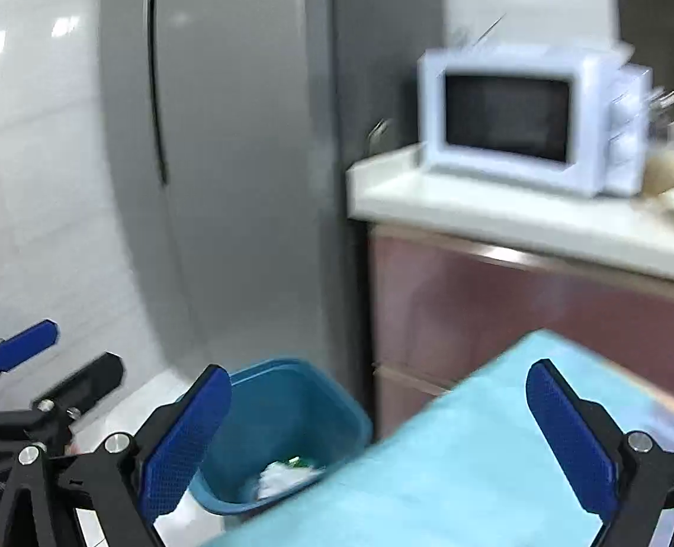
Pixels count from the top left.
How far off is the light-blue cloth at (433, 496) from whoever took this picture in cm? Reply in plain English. The camera sees the light-blue cloth at (433, 496) at a depth of 22.2 cm.
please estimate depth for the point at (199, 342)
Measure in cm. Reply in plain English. Looking through the camera, the point at (199, 342) is about 110.0 cm away.
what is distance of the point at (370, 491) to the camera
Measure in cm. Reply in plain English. In camera coordinates, the point at (370, 491) has a depth of 23.5 cm.
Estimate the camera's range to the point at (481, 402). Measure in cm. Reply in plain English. The scene depth at the point at (481, 402) is 29.7 cm.
